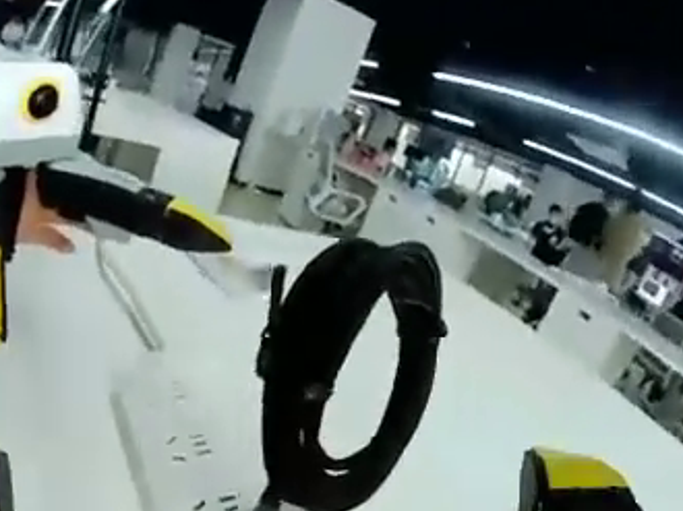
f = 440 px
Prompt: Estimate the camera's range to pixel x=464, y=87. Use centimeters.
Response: 486.6 centimeters

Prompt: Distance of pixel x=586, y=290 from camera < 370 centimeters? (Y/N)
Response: Y

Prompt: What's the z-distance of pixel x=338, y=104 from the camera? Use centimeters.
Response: 488.7 centimeters

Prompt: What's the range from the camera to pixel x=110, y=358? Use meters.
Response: 0.283 meters

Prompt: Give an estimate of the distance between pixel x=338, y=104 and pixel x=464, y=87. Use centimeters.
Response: 155.2 centimeters

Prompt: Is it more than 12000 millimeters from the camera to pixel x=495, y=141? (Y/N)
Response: N

